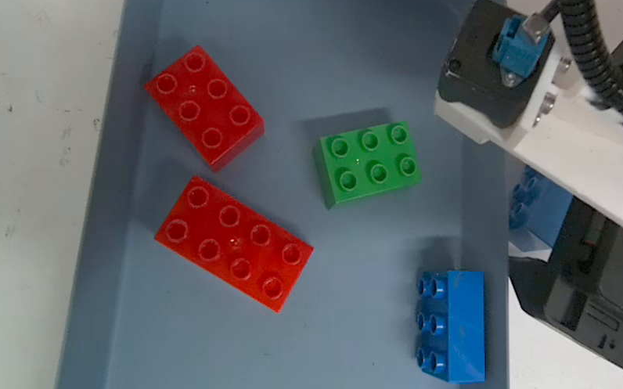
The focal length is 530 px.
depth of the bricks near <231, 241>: 25.1 centimeters
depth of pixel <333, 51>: 29.4 centimeters
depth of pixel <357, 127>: 28.9 centimeters
